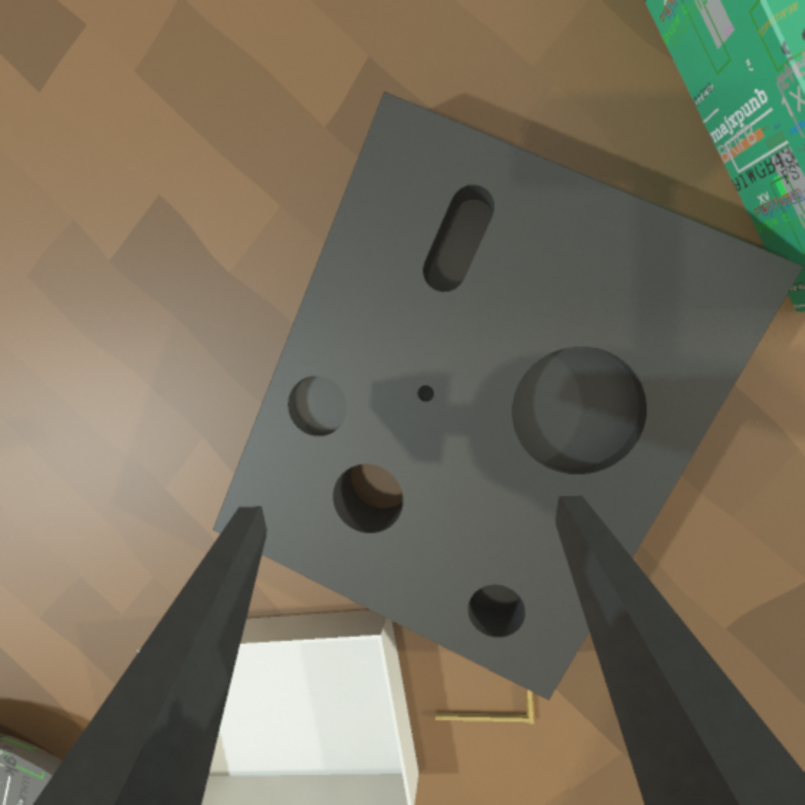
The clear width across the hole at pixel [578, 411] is 5.1 cm.
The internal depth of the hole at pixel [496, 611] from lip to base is 2.1 cm.
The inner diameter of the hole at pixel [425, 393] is 0.7 cm.
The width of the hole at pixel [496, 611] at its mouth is 2.4 cm.
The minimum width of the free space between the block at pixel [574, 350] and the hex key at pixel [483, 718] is 1.7 cm.
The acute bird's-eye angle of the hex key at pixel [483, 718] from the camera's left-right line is 6°.
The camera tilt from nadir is 12°.
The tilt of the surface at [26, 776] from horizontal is 0°.
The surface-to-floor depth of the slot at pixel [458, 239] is 2.2 cm.
